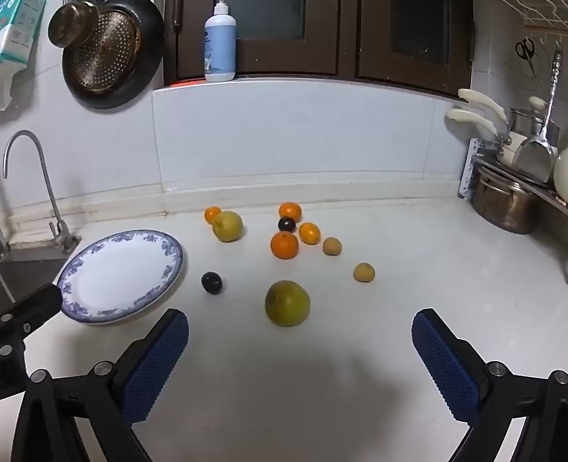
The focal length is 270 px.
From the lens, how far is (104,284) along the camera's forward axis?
1.073ft

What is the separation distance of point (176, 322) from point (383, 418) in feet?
0.669

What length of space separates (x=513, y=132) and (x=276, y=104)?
527 mm

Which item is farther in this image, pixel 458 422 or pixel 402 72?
pixel 402 72

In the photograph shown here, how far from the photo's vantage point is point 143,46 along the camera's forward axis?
33.1cm

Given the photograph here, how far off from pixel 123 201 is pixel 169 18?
386 mm

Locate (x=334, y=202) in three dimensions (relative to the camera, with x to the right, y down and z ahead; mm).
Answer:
(105, -60, 564)

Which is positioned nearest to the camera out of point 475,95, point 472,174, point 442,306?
point 442,306

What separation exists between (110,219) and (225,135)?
30.8 centimetres

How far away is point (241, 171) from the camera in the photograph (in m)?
0.521

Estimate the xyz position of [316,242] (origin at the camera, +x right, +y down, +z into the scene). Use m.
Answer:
(0.052, 0.018, 0.425)

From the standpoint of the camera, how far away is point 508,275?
34.0 centimetres

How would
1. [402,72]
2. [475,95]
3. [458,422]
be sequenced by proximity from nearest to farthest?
[458,422], [475,95], [402,72]

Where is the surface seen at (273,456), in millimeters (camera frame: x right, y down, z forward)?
(-12, 181, 163)

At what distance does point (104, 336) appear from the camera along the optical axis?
0.255 m

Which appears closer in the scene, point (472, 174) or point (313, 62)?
point (313, 62)

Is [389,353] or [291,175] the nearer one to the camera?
[389,353]

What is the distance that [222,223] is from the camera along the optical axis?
16.30 inches

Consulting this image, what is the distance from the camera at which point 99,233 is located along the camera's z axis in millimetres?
456

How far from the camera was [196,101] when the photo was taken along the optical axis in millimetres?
436

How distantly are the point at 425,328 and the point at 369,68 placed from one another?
586 mm

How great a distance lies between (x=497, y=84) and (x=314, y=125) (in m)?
0.528

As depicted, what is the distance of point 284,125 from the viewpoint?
0.486 m
